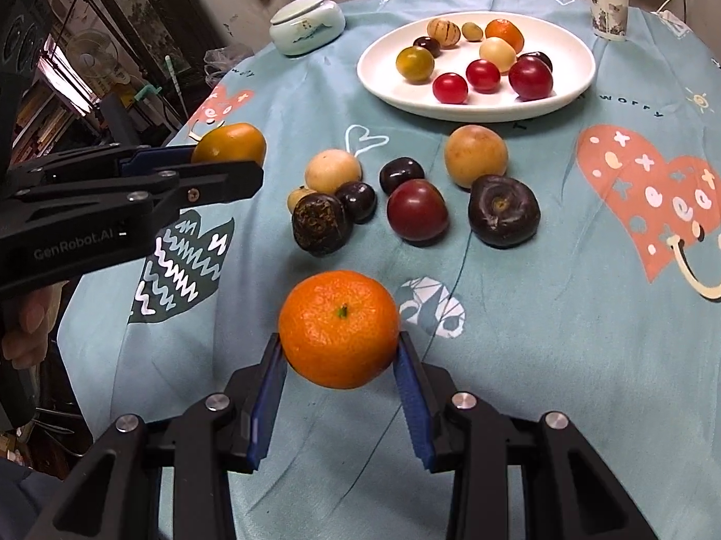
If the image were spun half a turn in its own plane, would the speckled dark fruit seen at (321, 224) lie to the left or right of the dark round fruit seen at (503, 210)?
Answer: right
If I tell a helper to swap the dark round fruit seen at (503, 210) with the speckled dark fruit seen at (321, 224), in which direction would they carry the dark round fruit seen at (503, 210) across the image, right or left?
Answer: left
